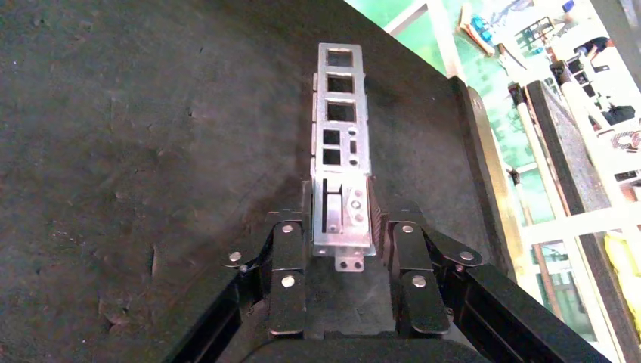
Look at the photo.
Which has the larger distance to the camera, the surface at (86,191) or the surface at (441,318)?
The surface at (86,191).
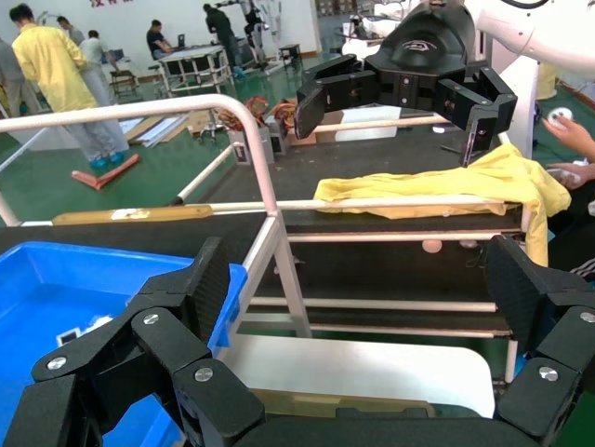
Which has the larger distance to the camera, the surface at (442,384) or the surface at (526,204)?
The surface at (526,204).
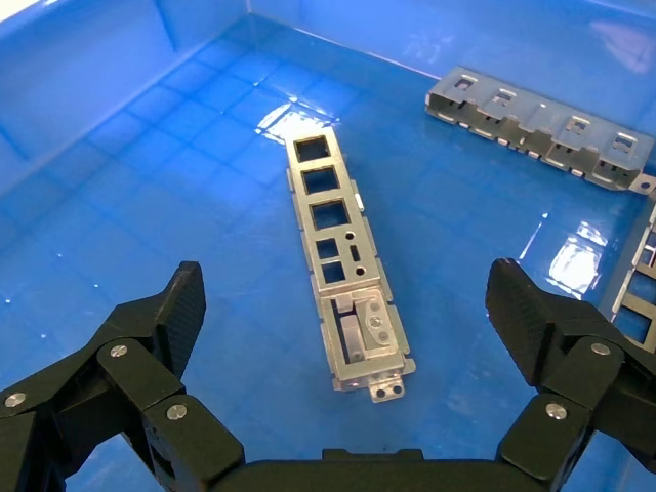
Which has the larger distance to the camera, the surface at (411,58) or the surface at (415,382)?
The surface at (411,58).
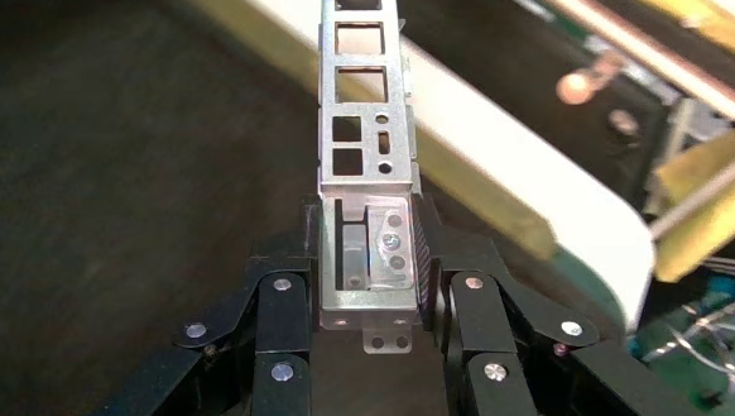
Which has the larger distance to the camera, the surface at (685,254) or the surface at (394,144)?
The surface at (685,254).
